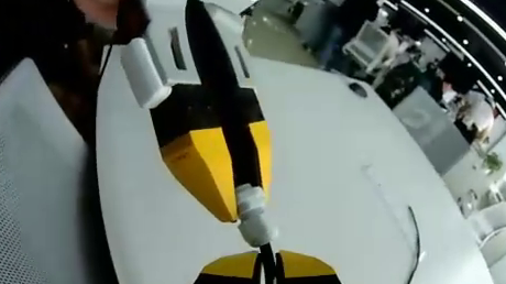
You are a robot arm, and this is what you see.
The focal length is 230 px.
The true width of the gland at pixel (255, 211) is 1.5 cm.
The distance from the camera to the gland at pixel (255, 211) is 11.2 cm.
